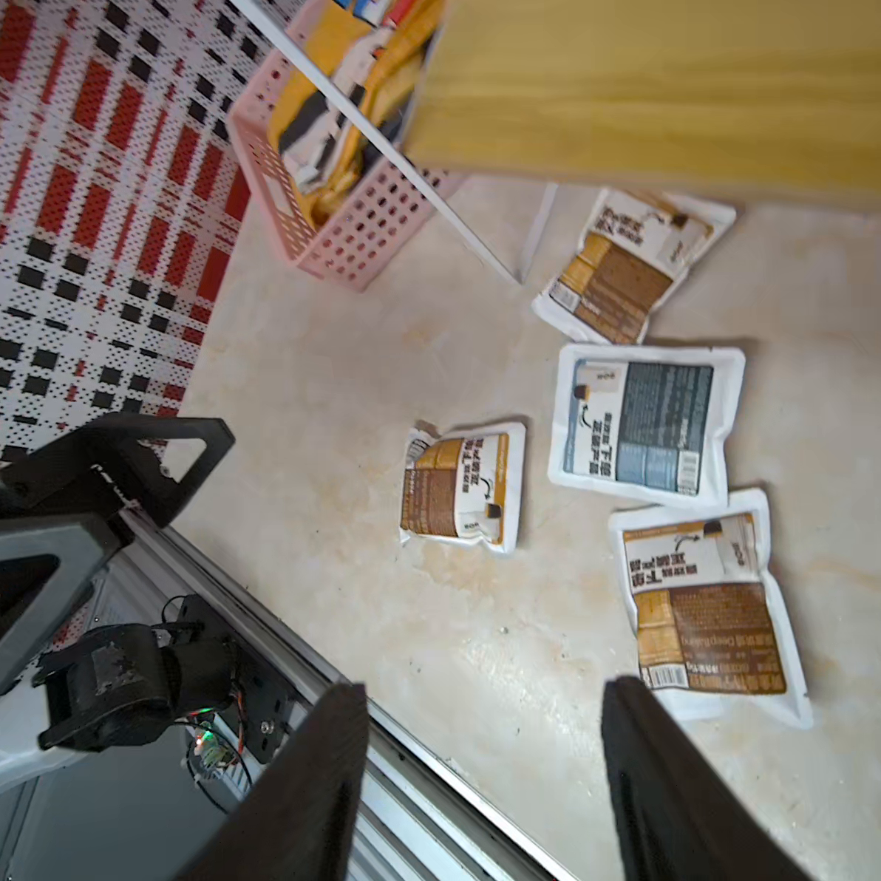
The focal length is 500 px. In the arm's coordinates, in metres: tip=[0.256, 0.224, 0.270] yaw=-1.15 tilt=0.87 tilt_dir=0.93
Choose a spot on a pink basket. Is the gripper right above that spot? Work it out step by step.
Pink basket: pixel (352, 247)
Spot straight below the gripper: (681, 630)
Error right in the image ≈ -0.256 m
Error up in the image ≈ 0.305 m
Image right, in the arm's axes = (cos(yaw), sin(yaw)) = (cos(-1.15), sin(-1.15)) = (0.408, -0.913)
Image up, in the arm's axes = (-sin(yaw), cos(yaw)) = (0.913, 0.408)
Move = error right * image right + error up * image up = -0.256 * (0.408, -0.913) + 0.305 * (0.913, 0.408) = (0.174, 0.358) m
New position = tip + move = (0.256, 0.224) + (0.174, 0.358) = (0.430, 0.582) m
Length of the move = sqrt(0.174^2 + 0.358^2) = 0.398 m
Lined up (within 0.02 m)? 0.398 >= 0.02, so no
